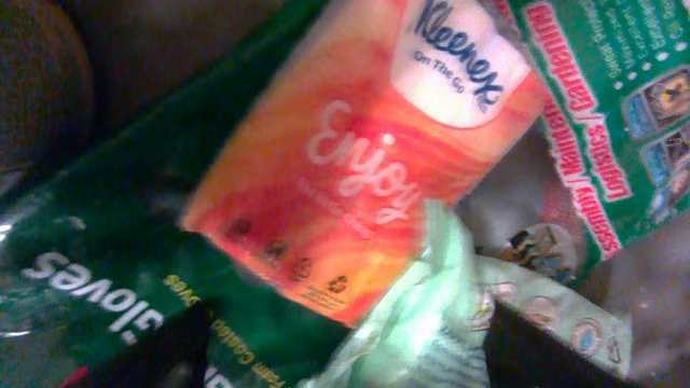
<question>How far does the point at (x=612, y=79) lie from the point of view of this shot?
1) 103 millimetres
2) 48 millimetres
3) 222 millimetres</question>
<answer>1</answer>
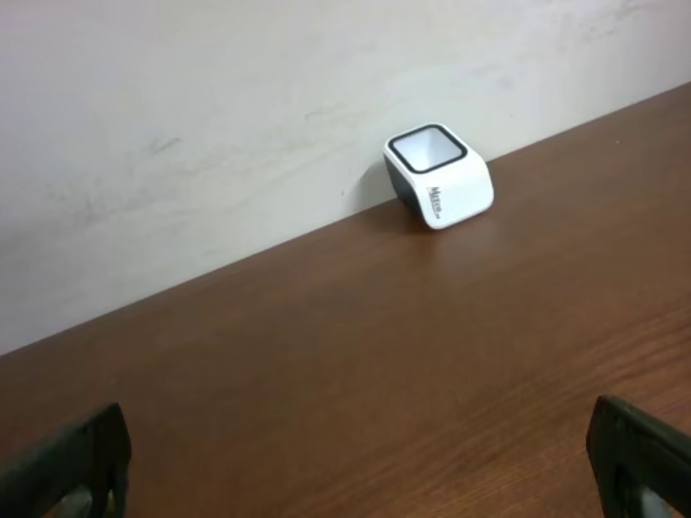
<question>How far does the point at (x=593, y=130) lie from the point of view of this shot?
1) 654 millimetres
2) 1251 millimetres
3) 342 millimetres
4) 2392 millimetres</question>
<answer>1</answer>
